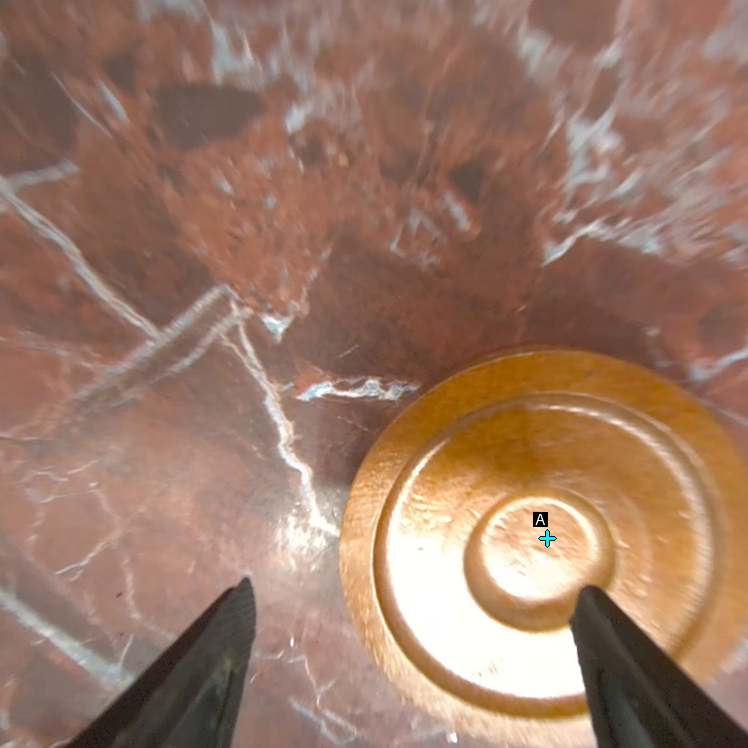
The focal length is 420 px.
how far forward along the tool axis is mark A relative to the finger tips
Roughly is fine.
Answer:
21 mm.
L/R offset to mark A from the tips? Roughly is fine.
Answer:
37 mm to the right.
